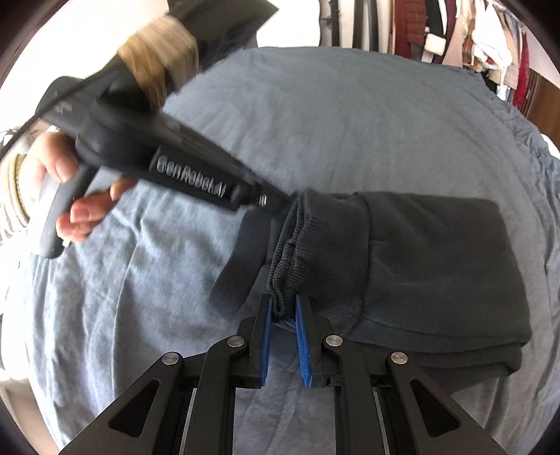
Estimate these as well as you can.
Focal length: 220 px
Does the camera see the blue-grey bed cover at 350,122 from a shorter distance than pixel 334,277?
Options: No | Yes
No
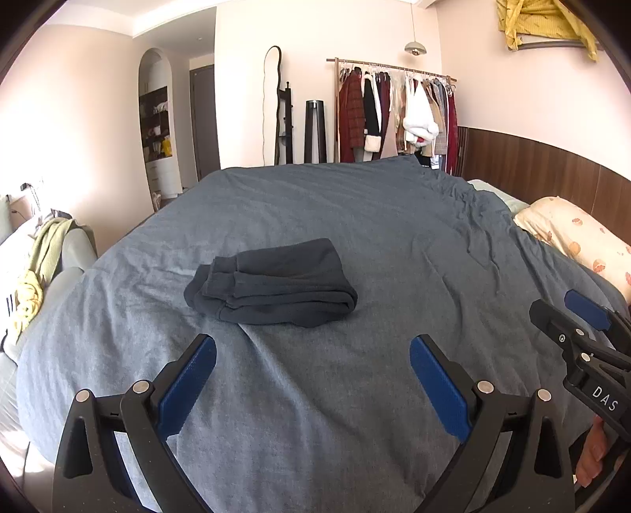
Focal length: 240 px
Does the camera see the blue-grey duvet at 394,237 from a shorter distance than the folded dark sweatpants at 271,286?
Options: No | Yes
No
